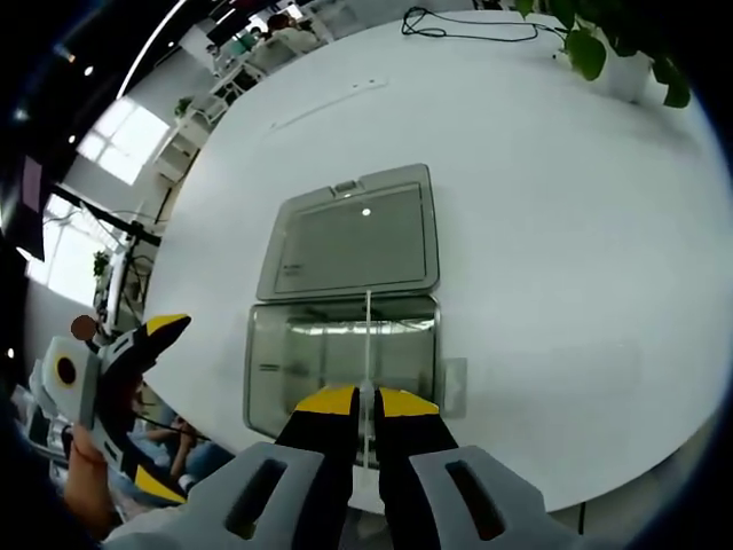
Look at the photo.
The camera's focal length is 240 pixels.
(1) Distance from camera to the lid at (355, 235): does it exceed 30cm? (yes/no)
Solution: no
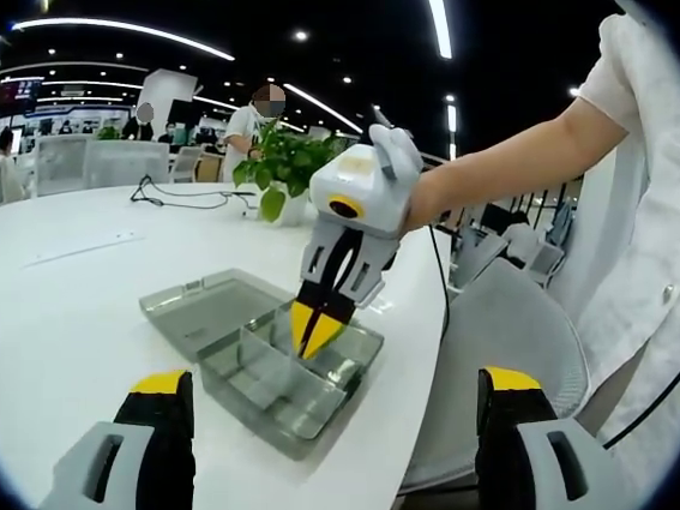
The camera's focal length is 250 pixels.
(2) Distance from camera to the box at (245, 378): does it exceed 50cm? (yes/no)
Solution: no
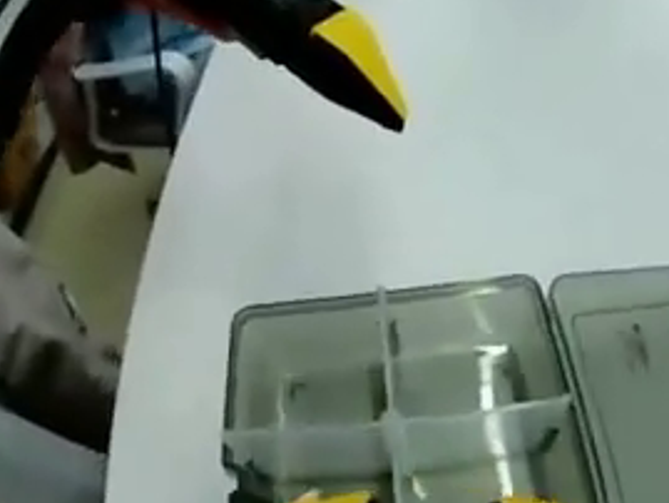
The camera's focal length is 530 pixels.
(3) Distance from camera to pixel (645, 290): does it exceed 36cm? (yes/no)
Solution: no
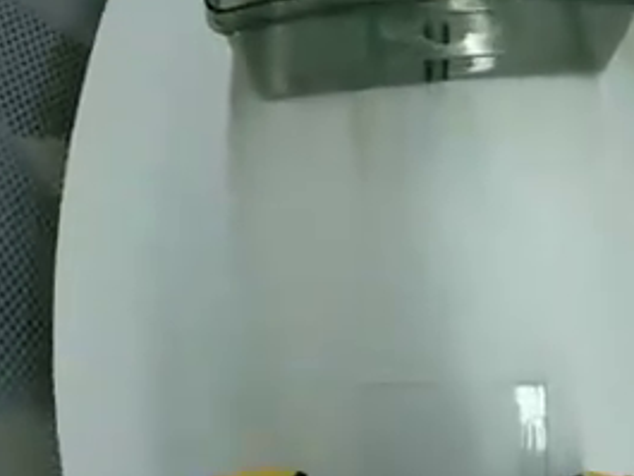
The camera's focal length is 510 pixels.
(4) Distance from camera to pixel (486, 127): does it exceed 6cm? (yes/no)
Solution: yes
